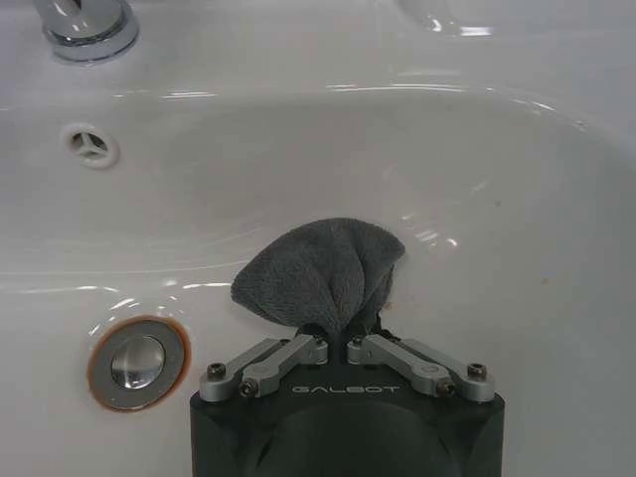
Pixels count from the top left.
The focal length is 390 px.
Prompt: What's the range from the camera to the metal drain at column 137, row 360? I need it in mm. Number only.
Response: 256

Prompt: What's the range from the camera to the dark grey towel at column 323, row 271? I need it in mm. Number only.
Response: 185

Prompt: What's the range from the camera to the spot at pixel column 510, row 47? I need it in mm. Number only.
Response: 210

Prompt: What's the range from the camera to the spot at pixel column 214, row 301? I need it in mm. Number only.
Response: 263

Prompt: What's the range from the camera to the spot at pixel column 262, row 138? I need it in mm. Number only.
Response: 212

Prompt: What's the range from the camera to the spot at pixel column 24, row 389? I need it in mm. Number only.
Response: 251

Prompt: Straight-line distance, the spot at pixel column 24, row 389 to the dark grey towel at column 323, row 271? I need it in mm. Number only.
Response: 219

